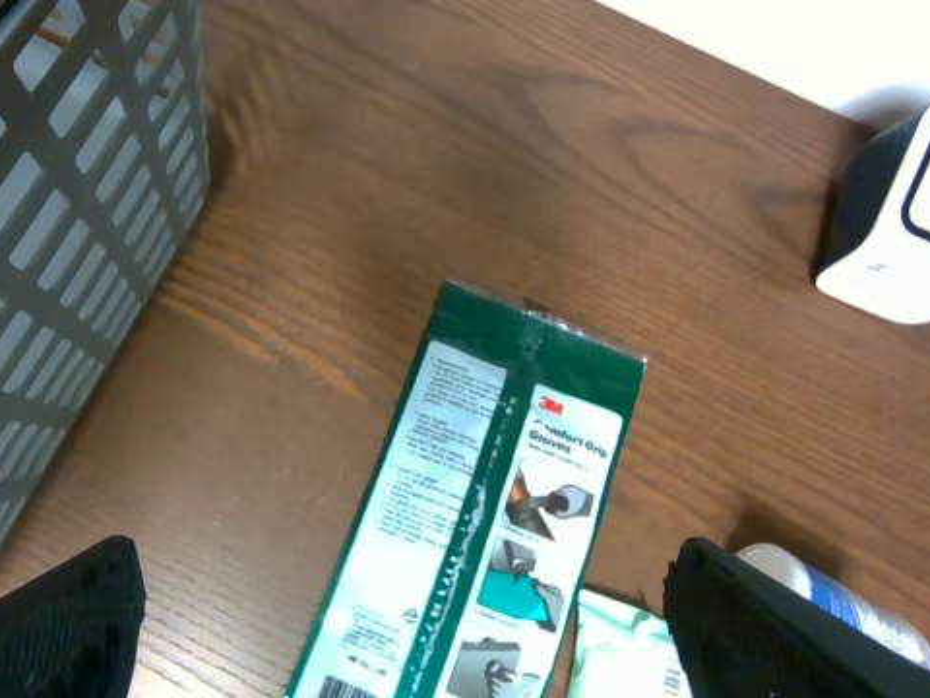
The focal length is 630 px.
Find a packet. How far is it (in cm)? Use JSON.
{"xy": [440, 623], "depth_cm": 34.3}
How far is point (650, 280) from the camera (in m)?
0.428
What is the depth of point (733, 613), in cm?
7.8
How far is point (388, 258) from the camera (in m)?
0.405
